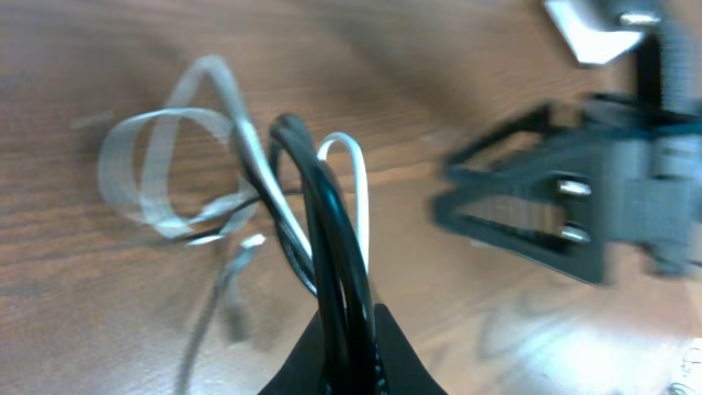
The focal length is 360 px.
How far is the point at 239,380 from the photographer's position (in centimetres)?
27.8

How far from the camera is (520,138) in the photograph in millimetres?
216

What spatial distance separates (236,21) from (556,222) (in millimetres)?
343

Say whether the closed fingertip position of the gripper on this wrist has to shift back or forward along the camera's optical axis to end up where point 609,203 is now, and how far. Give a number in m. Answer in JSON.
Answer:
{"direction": "forward", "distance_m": 0.038}

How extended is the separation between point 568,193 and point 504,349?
34.8 centimetres

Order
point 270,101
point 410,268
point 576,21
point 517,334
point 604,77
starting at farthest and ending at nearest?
1. point 604,77
2. point 517,334
3. point 410,268
4. point 270,101
5. point 576,21

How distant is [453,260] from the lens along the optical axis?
0.42m

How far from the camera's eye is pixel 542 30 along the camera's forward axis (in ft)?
2.20

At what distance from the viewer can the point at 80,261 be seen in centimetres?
24.7

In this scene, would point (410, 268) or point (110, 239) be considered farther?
point (410, 268)

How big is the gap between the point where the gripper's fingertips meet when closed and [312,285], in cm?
23.8

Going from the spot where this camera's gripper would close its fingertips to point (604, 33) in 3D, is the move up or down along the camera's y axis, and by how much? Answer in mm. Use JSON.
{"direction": "up", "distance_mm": 103}

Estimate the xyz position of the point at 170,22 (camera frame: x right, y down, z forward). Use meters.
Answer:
(-0.166, -0.159, 0.320)

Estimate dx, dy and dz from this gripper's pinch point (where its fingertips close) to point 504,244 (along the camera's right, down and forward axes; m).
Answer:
(0.070, -0.013, 0.067)

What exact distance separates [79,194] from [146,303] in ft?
0.30

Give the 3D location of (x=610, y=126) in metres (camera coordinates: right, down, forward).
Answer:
(0.102, -0.028, 0.140)

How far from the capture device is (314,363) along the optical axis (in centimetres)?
6.8

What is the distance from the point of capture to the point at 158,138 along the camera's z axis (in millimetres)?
291

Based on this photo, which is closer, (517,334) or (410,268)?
(410,268)

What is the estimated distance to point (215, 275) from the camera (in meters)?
0.29

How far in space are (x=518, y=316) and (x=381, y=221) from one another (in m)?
0.23

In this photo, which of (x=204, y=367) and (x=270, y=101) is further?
(x=270, y=101)

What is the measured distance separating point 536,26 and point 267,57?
1.818ft

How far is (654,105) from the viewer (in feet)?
0.51

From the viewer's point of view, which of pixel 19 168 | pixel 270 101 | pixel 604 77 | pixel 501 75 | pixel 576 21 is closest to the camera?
pixel 576 21

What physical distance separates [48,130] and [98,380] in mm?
180

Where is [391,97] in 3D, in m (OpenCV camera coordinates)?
(0.046, -0.122, 0.431)
